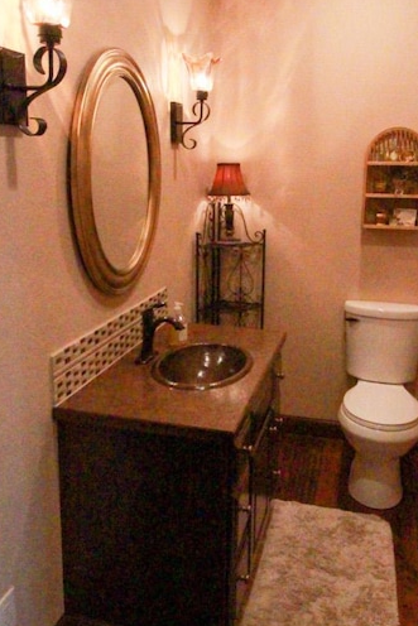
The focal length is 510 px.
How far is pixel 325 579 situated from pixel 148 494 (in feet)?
2.88

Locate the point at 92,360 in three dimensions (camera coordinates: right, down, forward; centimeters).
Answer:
(-38, 14, 174)

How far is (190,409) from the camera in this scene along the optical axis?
1543mm

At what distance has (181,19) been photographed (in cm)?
215

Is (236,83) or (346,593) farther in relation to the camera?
(236,83)

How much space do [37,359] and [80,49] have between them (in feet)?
2.99

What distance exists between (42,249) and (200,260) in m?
1.32

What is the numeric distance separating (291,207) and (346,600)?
176cm

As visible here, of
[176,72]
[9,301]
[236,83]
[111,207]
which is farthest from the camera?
[236,83]

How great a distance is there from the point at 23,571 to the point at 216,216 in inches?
71.0

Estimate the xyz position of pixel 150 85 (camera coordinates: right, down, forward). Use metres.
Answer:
(-0.23, -0.91, 1.95)

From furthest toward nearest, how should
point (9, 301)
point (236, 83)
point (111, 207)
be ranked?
point (236, 83), point (111, 207), point (9, 301)

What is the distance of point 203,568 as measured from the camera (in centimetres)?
158

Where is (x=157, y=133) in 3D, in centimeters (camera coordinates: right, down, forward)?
(-20, -73, 200)

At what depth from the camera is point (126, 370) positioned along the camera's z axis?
183cm

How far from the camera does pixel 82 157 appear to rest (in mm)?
1514

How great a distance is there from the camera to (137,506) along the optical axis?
1.59m

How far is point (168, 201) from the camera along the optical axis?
2263 millimetres

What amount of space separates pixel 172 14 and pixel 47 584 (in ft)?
6.99

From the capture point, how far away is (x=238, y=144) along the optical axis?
269 cm

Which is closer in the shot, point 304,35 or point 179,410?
point 179,410

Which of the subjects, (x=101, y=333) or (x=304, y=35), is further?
(x=304, y=35)

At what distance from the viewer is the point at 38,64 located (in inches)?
50.2
